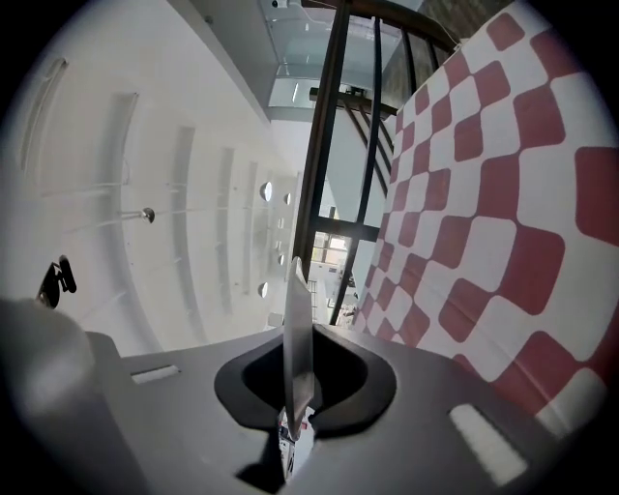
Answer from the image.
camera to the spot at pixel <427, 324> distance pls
20.2 cm from the camera.
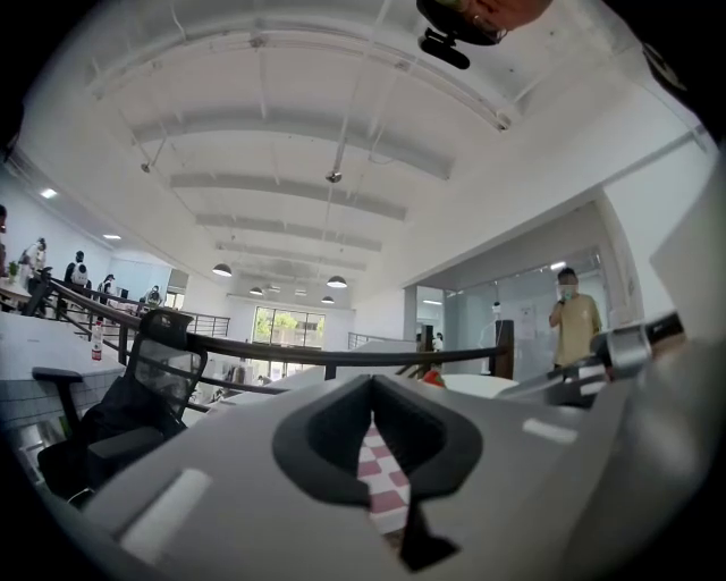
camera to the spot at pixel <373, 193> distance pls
296.4 cm from the camera.
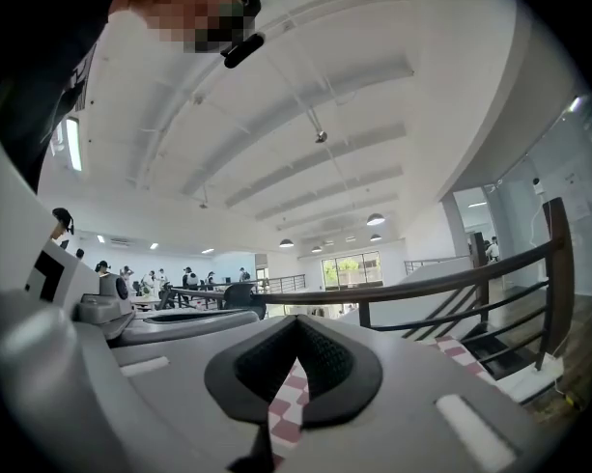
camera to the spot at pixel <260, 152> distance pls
280.2 cm from the camera.
